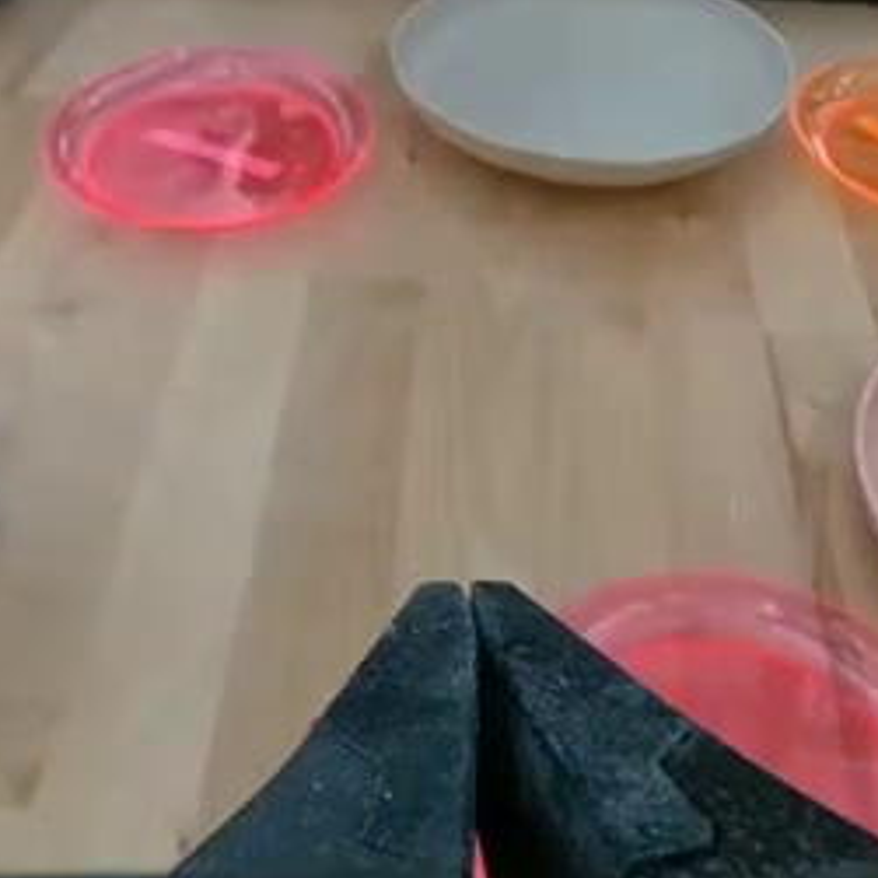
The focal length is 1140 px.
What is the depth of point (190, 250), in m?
0.492
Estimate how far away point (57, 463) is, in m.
0.407
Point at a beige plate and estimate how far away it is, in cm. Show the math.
Location: (599, 75)
Edges: (397, 73), (792, 73)
Size in pixels = 792 − 397 = 395 px
True size ≈ 19.0 cm
Distance = focal length × true size ÷ size in pixels = 1140 × 19.0 ÷ 395 = 54.8 cm
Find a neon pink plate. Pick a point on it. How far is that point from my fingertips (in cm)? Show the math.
Where the fingertips would meet: at (477, 632), depth ≈ 11.0 cm
Neon pink plate: at (211, 141), depth ≈ 54.6 cm
Ahead = object depth − fingertip depth = 54.6 − 11.0 = 43.6 cm
Right of the fingertips ≈ -8.7 cm
Down from the fingertips ≈ -16.0 cm
Straight-line distance = √(ahead² + right² + down²) = √(43.6² + (-8.7)² + (-16.0)²) = 47.3 cm
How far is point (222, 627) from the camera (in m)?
0.360
